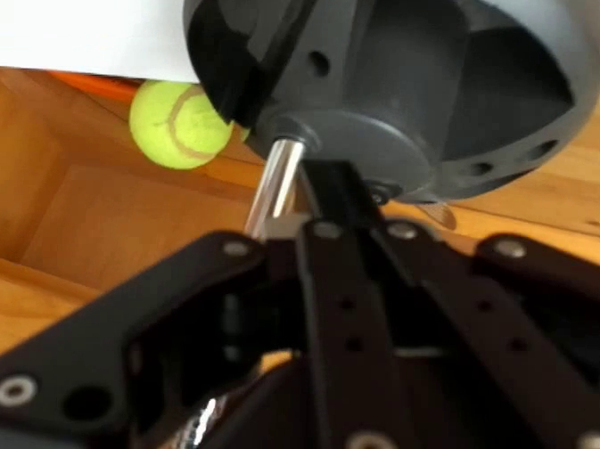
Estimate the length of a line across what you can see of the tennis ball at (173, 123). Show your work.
Actual size ≈ 6.1 cm
Edge pixels: (141, 85), (207, 163)
Apparent size = sqrt((207 - 141)^2 + (163 - 85)^2) = 102 px
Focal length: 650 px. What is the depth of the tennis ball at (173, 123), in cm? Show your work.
Depth = focal length * actual size / apparent size = 650 * 6.1 / 102 = 38.9 cm
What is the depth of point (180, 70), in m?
0.38
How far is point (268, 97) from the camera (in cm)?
24.8
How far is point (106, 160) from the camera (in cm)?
57.2
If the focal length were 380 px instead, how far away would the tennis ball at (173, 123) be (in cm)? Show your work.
Depth = focal length * actual size / apparent size = 380 * 6.1 / 102 = 22.7 cm
